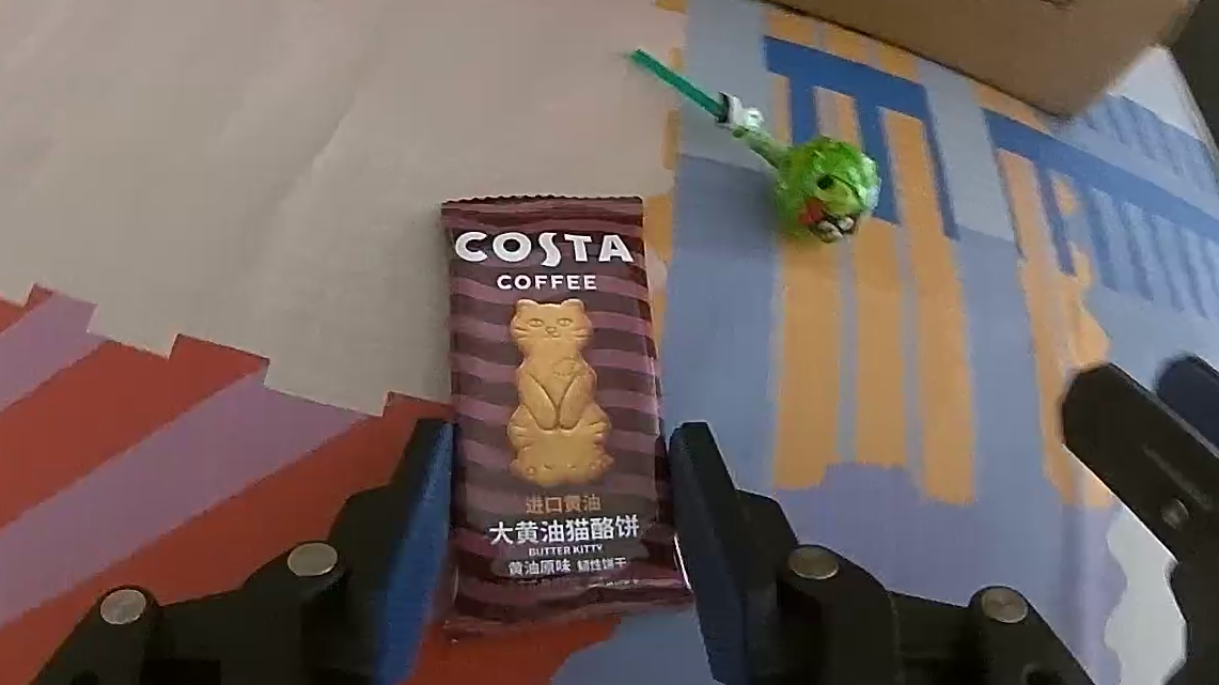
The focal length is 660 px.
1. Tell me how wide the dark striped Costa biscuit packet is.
3.9 cm
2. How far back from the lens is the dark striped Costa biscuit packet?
11.3 cm
